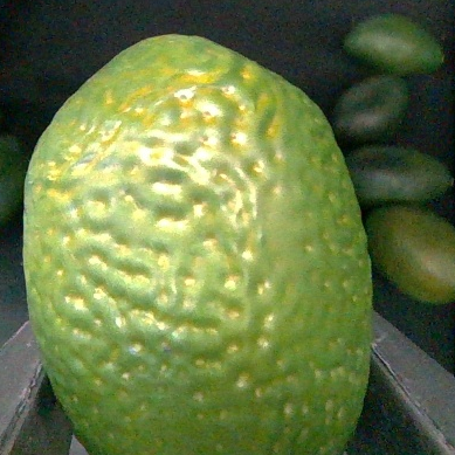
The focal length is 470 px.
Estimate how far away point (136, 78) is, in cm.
7.0
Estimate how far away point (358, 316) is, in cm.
6.7
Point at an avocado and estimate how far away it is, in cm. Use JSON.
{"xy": [199, 253], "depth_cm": 6.0}
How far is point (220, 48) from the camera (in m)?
0.074
